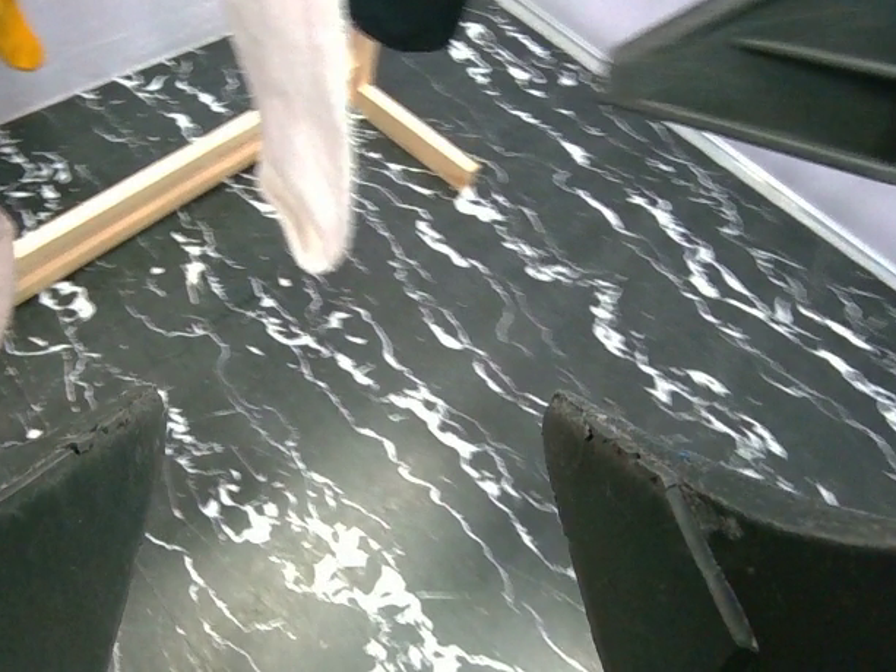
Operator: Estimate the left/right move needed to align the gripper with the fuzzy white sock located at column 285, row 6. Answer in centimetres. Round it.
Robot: 2 centimetres to the left.
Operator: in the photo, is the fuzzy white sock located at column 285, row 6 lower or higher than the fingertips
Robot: Higher.
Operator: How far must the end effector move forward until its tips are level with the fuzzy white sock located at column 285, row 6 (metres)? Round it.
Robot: 0.11 metres.
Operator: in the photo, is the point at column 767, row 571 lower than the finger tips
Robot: Yes.
